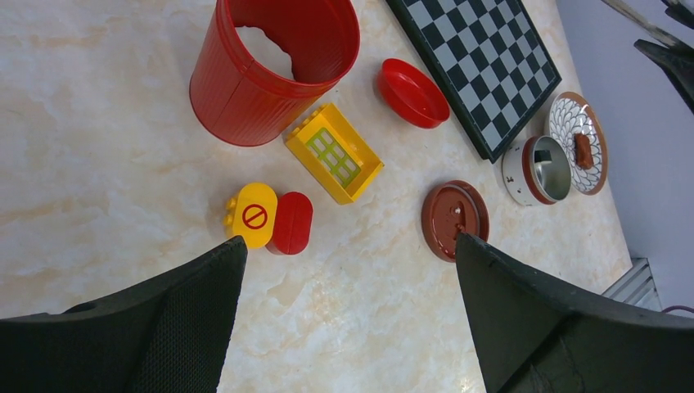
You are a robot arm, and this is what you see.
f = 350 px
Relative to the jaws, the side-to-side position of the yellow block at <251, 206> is 9.5 cm left.
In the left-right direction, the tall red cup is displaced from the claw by 8.0 cm left.
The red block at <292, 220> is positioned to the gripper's left.
